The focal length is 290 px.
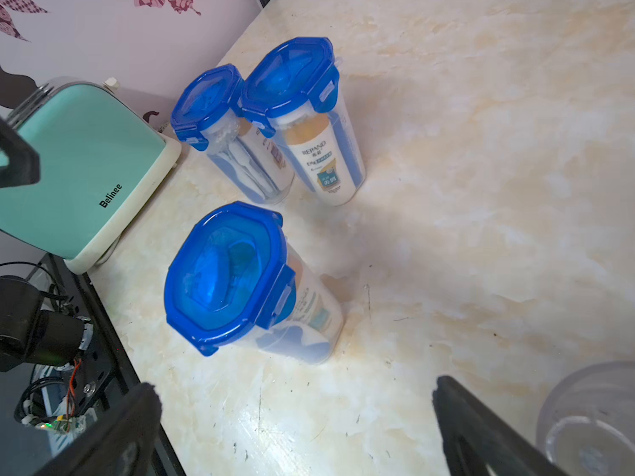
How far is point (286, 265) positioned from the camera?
0.536 feet

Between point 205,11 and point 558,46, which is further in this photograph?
point 205,11

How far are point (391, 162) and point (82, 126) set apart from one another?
1.451 feet

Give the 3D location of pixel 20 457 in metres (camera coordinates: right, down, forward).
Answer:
(-0.397, 0.274, 0.355)

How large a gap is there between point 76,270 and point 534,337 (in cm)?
61.5

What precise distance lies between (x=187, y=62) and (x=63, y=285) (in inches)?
20.39

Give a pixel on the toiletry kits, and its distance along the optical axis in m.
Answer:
(318, 161), 0.275 m

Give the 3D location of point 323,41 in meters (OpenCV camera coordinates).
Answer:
(0.004, -0.153, 0.239)

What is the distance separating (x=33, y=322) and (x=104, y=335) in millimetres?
88

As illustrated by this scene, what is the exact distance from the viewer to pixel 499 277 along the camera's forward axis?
25.3 centimetres

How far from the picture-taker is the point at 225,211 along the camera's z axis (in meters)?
0.190

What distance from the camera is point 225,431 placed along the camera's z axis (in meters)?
0.276

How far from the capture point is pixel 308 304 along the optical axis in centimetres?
20.3

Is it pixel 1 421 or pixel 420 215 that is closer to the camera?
pixel 420 215

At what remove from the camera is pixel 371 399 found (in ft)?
0.805

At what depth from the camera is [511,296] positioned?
0.243 meters

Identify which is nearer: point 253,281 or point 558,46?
point 253,281

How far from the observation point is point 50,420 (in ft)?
1.136
